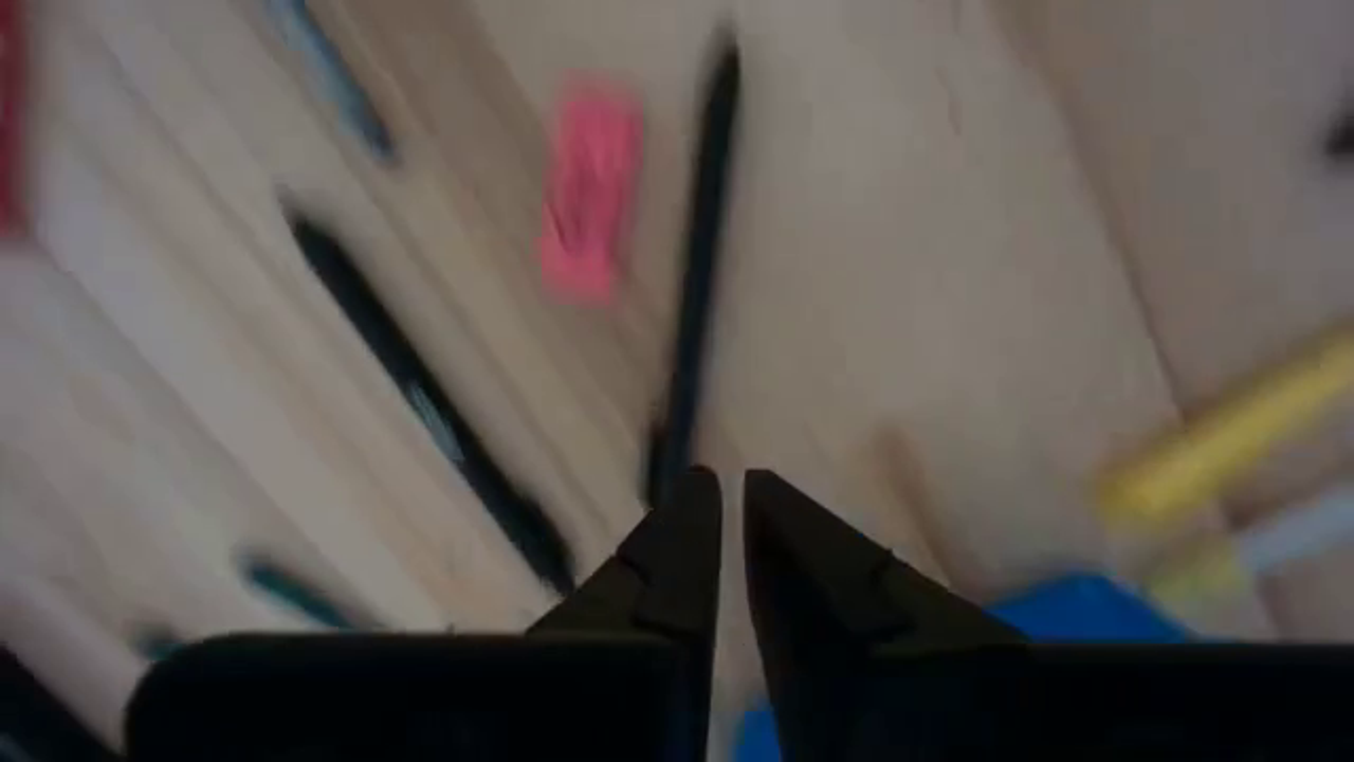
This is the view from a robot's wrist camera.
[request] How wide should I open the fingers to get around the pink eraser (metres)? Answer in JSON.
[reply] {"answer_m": 0.021}
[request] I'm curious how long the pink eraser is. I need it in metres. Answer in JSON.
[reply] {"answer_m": 0.055}
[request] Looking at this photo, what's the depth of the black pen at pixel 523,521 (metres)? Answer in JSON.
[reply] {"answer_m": 0.210}
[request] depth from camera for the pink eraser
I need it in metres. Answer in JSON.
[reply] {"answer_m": 0.173}
